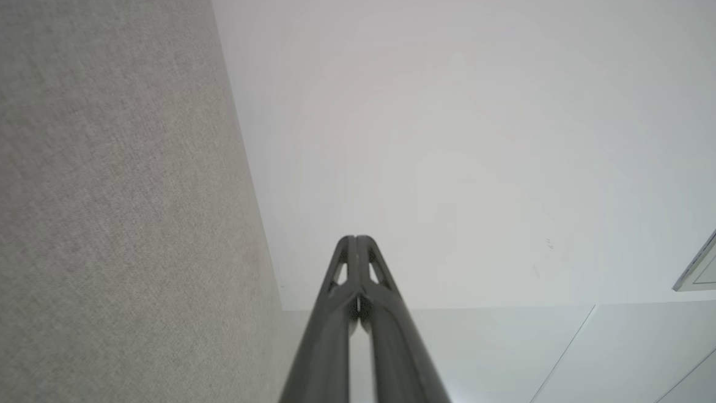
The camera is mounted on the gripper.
### what depth is point 338,104 at
(Unit: cm)
53.1

### Is point 263,55 or is point 70,377 the farther one from the camera?
point 263,55

### Out of point 213,347 and point 532,53, which is closer in?
point 213,347

